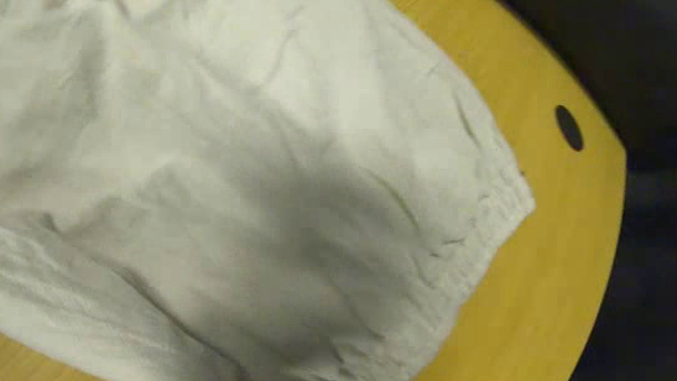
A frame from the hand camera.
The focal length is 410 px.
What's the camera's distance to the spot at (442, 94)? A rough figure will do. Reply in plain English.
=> Its depth is about 244 mm.
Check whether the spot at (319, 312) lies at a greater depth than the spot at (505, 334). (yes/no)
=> No.
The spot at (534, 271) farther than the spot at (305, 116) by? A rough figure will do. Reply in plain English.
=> My estimate is 71 mm.
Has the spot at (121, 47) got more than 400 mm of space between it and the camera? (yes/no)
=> No.
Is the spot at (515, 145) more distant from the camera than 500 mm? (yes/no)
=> No.
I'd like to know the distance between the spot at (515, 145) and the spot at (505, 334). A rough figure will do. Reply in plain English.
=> 153 mm or so.
